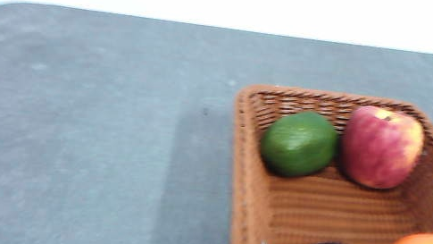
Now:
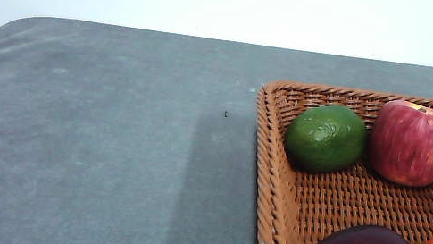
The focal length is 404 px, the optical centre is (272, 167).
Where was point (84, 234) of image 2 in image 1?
out of view
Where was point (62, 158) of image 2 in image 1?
[47, 166]
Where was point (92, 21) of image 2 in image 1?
[69, 6]
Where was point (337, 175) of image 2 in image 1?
[310, 178]
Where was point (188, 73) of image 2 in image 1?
[168, 66]
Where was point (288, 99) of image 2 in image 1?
[265, 103]
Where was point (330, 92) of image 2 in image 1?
[305, 95]
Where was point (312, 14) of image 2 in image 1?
out of view
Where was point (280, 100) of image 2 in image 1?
[257, 104]
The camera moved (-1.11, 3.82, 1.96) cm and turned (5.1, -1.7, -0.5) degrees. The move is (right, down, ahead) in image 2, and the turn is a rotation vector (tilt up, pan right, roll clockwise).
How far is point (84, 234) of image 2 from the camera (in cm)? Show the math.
Match in image 1: out of view, so can't triangulate
Depth by eye: about 28.3 cm
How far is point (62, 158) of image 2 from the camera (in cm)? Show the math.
Match in image 1: (47, 166)
Lens distortion: small
Corrected for the turn = (47, 166) rotated by (-5.1, 1.7, 0.5) degrees = (62, 200)
Disparity in y = 200 - 158 = 42 px
Pixels from centre = 200 - 167 = 33 px
Depth = (focal length * move down - pixels from centre * move ahead) / disparity = (404 * 3.82 - 33 * 1.96) / 42 = (1543.28 - 64.68) / 42 = 1478.6 / 42 = 35.2 cm
